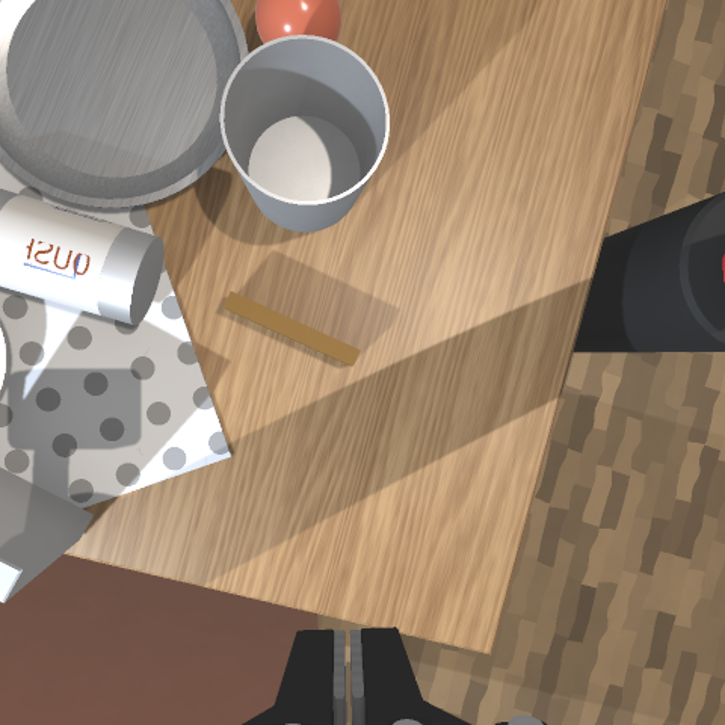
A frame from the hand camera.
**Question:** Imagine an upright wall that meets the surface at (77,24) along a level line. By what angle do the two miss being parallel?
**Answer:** Roughly 90 degrees.

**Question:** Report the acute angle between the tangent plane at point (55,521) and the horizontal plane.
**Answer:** Roughly 90 degrees.

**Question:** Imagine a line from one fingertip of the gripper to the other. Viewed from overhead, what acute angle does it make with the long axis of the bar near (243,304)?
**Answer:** Roughly 26 degrees.

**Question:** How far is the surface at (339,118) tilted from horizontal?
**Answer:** Roughly 86 degrees.

